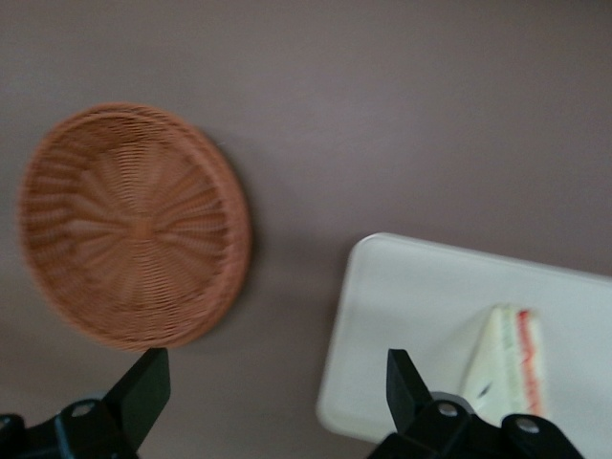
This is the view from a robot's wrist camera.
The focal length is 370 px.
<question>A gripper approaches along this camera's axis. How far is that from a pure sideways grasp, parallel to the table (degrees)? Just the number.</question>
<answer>79</answer>
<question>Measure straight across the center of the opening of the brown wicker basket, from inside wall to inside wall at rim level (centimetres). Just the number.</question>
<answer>27</answer>
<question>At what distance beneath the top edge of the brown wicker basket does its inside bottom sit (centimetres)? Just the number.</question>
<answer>5</answer>
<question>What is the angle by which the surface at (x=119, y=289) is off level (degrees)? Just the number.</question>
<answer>2</answer>
